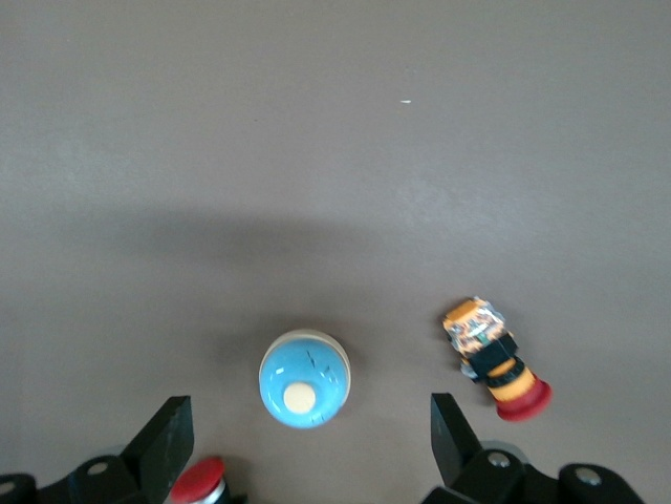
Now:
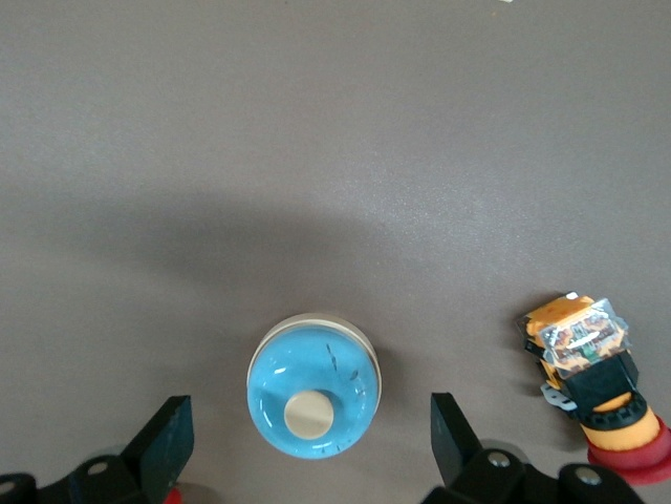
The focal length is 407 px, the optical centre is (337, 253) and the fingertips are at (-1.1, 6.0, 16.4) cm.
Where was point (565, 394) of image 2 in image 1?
[470, 367]
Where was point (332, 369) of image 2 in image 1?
[312, 366]
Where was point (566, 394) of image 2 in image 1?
[470, 367]
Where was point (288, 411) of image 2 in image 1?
[286, 396]
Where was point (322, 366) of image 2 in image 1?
[305, 365]
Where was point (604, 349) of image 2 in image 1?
[490, 334]
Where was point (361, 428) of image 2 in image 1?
[337, 404]
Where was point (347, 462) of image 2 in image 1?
[334, 430]
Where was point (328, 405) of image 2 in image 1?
[311, 391]
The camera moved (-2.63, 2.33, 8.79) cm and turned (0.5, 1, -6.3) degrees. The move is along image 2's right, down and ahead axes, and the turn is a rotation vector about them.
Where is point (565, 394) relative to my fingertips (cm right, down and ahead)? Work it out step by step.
In image 1: (470, 367)
Lens distortion: small
Without the rotation = (470, 367) rotated by (-0.5, -1, 6.3) degrees = (449, 384)
Disparity in x = 449 - 565 = -116 px
Pixels from centre = 449 - 337 = 112 px
Depth = (focal length * move right - pixels from centre * move ahead) / disparity = (407 * (-2.63) - 112 * 8.79) / (-116) = (-1070.41 - 984.48) / (-116) = -2054.89 / (-116) = 17.7 cm
Right of the camera = (x - centre x) * depth / focal length = (565 - 337) * 17.7 / 407 = 9.9 cm
Down from the camera = (y - centre y) * depth / focal length = (394 - 253) * 17.7 / 407 = 6.1 cm
Offset = (right, down, depth) - fingertips = (9.9, 6.1, 17.7) - (-1.1, 6.0, 16.4) = (11.0, 0.1, 1.3) cm
Between the fingers? no
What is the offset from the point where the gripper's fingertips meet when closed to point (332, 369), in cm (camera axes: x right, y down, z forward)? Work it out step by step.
In image 1: (312, 366)
Lens distortion: small
Without the rotation = (312, 366) rotated by (-0.5, -1, 6.3) degrees = (292, 366)
Disparity in x = 292 - 332 = -40 px
Pixels from centre = 292 - 337 = -45 px
Depth = (focal length * move right - pixels from centre * move ahead) / disparity = (407 * (-2.63) - (-45) * 8.79) / (-40) = (-1070.41 - (-395.55)) / (-40) = -674.86 / (-40) = 16.9 cm
Right of the camera = (x - centre x) * depth / focal length = (332 - 337) * 16.9 / 407 = -0.2 cm
Down from the camera = (y - centre y) * depth / focal length = (369 - 253) * 16.9 / 407 = 4.8 cm
Offset = (right, down, depth) - fingertips = (-0.2, 4.8, 16.9) - (-1.1, 6.0, 16.4) = (0.9, -1.2, 0.5) cm
Between the fingers? maybe
